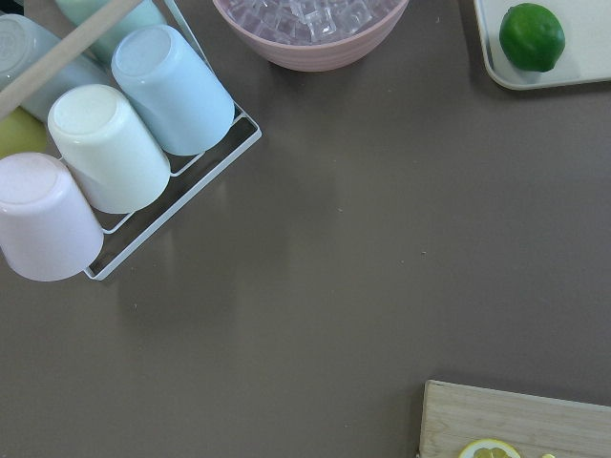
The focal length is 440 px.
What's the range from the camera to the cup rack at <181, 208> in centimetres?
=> 45.1 cm.
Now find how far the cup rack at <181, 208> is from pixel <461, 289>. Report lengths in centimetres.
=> 28.3 cm.
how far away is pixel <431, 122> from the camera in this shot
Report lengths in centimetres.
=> 44.4 cm.
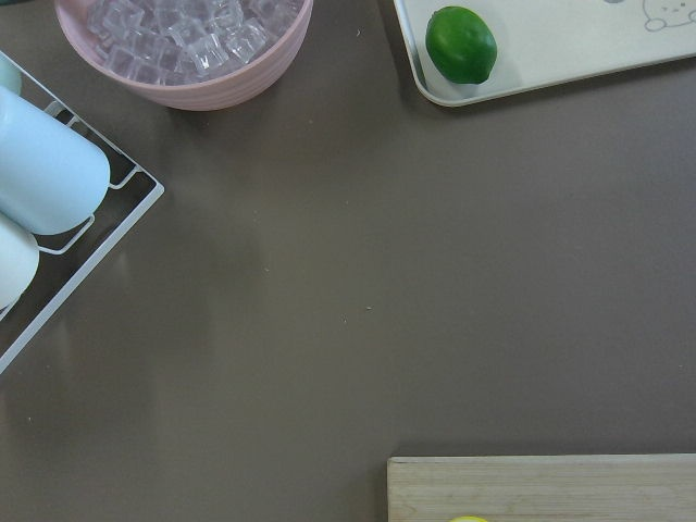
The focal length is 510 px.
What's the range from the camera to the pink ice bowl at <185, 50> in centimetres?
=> 38.3 cm.
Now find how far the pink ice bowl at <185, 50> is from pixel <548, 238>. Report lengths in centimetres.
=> 32.2 cm.
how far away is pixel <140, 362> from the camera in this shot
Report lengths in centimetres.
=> 40.4 cm.
